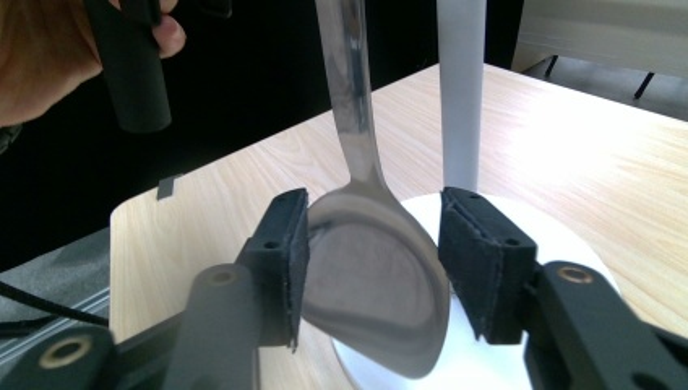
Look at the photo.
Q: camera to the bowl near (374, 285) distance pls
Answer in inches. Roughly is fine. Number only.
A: 6
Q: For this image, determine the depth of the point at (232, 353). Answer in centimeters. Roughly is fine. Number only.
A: 5
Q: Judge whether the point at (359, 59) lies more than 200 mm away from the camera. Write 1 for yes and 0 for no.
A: 0
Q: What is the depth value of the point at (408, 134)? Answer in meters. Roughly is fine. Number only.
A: 0.47
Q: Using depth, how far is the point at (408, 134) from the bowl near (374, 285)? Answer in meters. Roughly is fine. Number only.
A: 0.34
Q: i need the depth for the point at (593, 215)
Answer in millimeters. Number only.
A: 308
